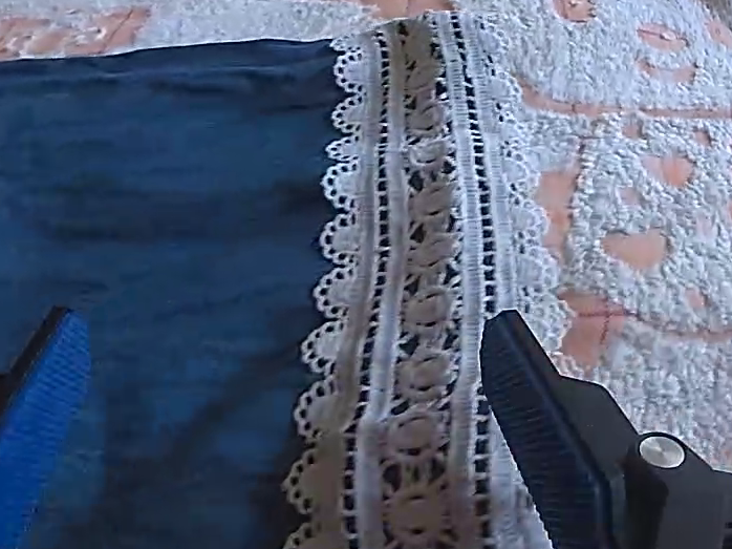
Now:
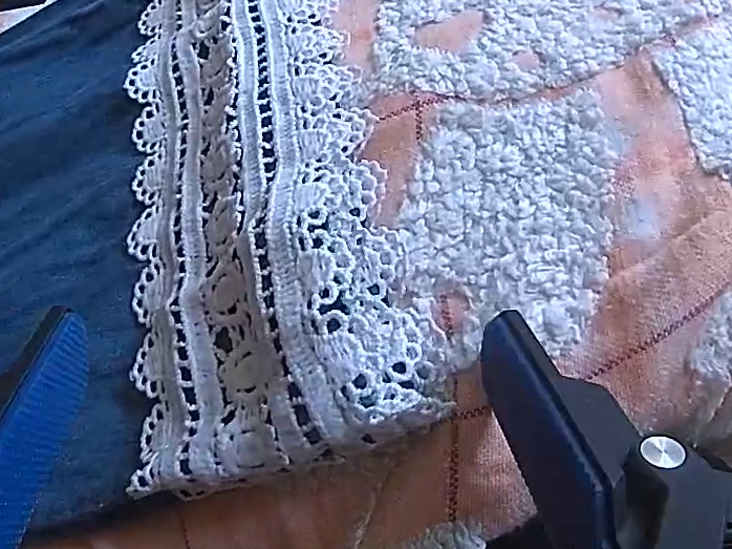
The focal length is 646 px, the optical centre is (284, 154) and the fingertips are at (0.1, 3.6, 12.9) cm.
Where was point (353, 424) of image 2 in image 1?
out of view
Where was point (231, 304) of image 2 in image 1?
[414, 446]
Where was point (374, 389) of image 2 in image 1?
out of view
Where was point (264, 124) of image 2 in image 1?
[488, 292]
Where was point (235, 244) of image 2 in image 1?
[445, 399]
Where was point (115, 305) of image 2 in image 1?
[271, 407]
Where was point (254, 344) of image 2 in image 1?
[431, 491]
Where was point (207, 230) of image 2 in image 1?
[401, 368]
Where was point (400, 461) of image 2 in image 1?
out of view
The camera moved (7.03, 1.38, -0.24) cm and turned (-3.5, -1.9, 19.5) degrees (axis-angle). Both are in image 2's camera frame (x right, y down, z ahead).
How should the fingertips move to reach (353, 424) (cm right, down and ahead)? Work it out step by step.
Same point in image 1: out of view, so can't triangulate
Estimated depth ≈ 11.2 cm
Right of the camera ≈ 1.3 cm
Down from the camera ≈ 5.0 cm
Offset = (right, down, depth) - fingertips = (1.3, 5.0, 11.2) - (0.1, 3.6, 12.9) = (1.2, 1.4, -1.7) cm
Would the fingertips close on that exact spot? yes
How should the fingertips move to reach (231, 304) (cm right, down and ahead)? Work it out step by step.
Same point in image 1: (414, 446)
Lens distortion: too large to triangulate
Estimated depth ≈ 14.0 cm
Right of the camera = (x - centre x) * depth / focal length = (231 - 284) * 14.0 / 646 = -1.1 cm
Down from the camera = (y - centre y) * depth / focal length = (304 - 154) * 14.0 / 646 = 3.3 cm
Offset = (right, down, depth) - fingertips = (-1.1, 3.3, 14.0) - (0.1, 3.6, 12.9) = (-1.2, -0.3, 1.1) cm
Would the fingertips close on that exact spot? maybe
